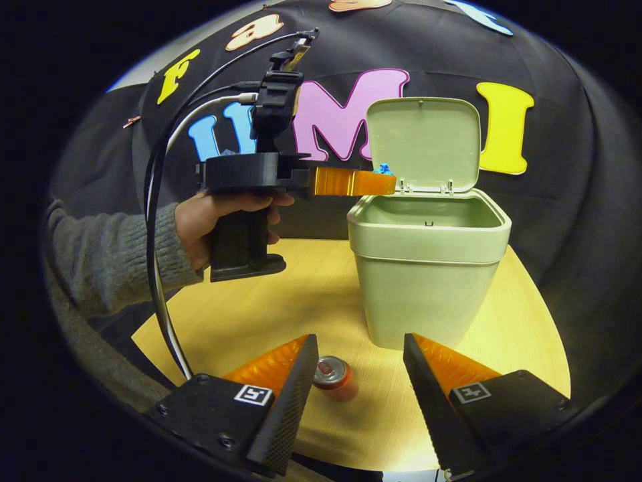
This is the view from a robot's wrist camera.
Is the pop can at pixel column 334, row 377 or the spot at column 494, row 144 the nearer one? Comparing how far the pop can at pixel column 334, row 377 and the spot at column 494, row 144 are from the camera, the nearer is the pop can at pixel column 334, row 377.
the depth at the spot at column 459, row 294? In camera coordinates, the spot at column 459, row 294 has a depth of 20.5 cm.
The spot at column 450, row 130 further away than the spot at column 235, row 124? Nope.
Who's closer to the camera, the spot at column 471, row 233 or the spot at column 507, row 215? Comparing how far the spot at column 471, row 233 and the spot at column 507, row 215 are from the camera, the nearer is the spot at column 471, row 233.
